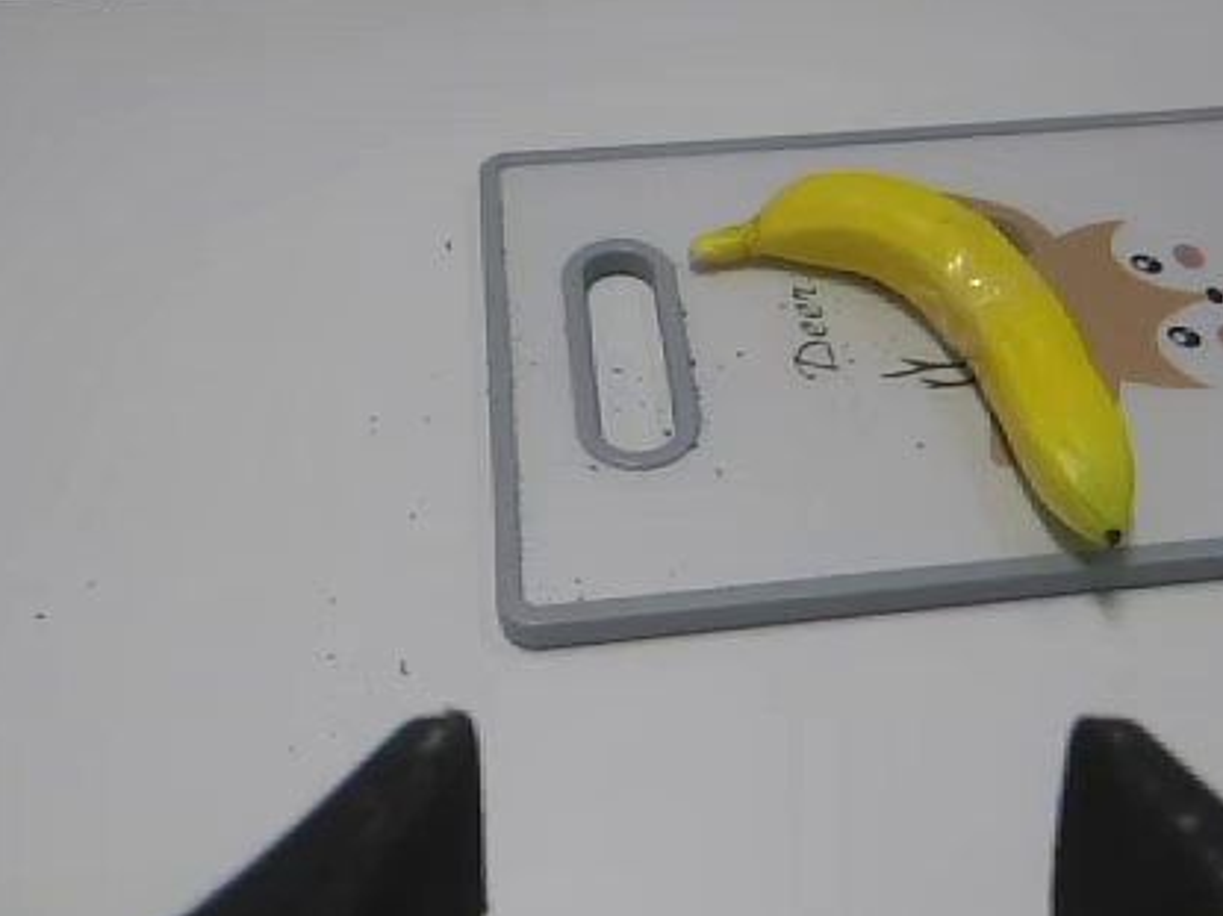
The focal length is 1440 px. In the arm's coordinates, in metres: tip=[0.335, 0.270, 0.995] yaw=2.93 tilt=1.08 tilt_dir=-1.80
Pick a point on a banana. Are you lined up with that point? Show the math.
Banana: at (973, 319)
Going straight down, the gripper lands: below the image
Error right in the image ≈ 0.076 m
Error up in the image ≈ 0.272 m
Image right, in the arm's axes = (cos(yaw), sin(yaw)) = (cos(2.93), sin(2.93)) = (-0.978, 0.210)
Image up, in the arm's axes = (-sin(yaw), cos(yaw)) = (-0.210, -0.978)
Move = error right × image right + error up × image up = 0.076 × (-0.978, 0.210) + 0.272 × (-0.210, -0.978) = (-0.131, -0.250) m
Target = tip + move = (0.335, 0.270) + (-0.131, -0.250) = (0.204, 0.020) m
Length of the move = √((-0.131)² + (-0.250)²) = 0.282 m
Lined up (within 0.02 m)? 0.282 ≥ 0.02, so no
